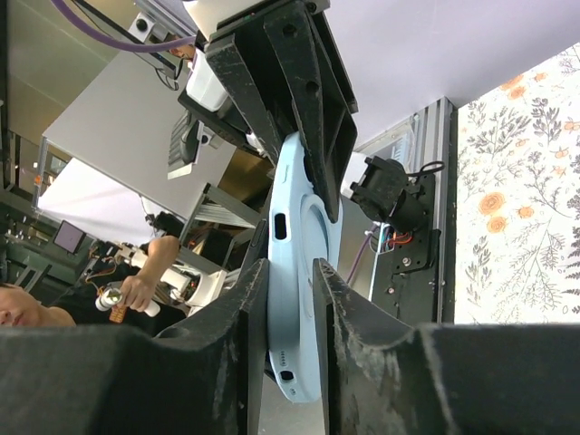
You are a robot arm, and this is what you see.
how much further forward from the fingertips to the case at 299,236 Approximately 1.1 in.
